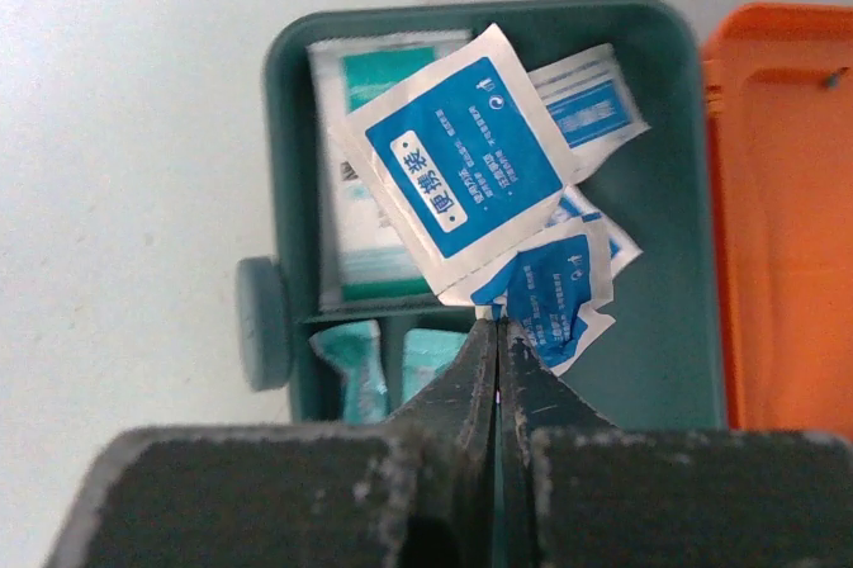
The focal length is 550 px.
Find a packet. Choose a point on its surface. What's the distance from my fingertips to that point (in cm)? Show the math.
Where the fingertips would meet: pixel (498, 328), depth: about 14.9 cm
Packet: pixel (587, 98), depth: about 21.2 cm
Forward = object depth - fingertip depth = 21.2 - 14.9 = 6.3 cm
Right of the fingertips: about 3.5 cm
Down from the fingertips: about -8.2 cm
Straight-line distance = sqrt(forward^2 + right^2 + down^2) = sqrt(6.3^2 + 3.5^2 + (-8.2)^2) = 10.9 cm
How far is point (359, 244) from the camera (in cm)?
20.6
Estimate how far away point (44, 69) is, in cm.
31.0
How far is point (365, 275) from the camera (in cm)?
20.7
